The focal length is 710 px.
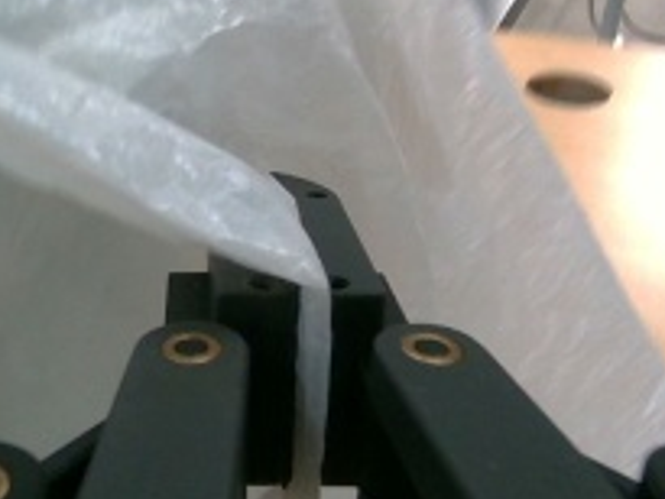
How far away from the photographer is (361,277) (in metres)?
0.084

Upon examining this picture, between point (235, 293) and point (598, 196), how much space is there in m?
0.330

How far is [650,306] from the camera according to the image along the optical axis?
314 mm

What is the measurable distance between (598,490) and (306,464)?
0.114ft

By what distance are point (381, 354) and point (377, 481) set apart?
0.047ft

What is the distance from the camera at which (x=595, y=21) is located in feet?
7.022

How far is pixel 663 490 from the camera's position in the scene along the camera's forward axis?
0.060 metres

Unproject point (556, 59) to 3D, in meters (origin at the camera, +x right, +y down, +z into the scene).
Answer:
(0.150, -0.131, 0.508)

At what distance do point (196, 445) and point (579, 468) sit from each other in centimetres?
2.9

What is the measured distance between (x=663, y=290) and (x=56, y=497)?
1.005ft

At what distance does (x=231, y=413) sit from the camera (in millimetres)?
62

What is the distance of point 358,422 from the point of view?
8.1cm

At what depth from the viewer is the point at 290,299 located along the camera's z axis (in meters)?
0.080

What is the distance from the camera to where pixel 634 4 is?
2.253 metres

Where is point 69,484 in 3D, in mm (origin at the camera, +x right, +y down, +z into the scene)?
(-23, 21, 61)

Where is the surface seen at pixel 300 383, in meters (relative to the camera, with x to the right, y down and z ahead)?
(-0.004, 0.015, 0.081)

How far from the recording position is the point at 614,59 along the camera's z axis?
19.97 inches
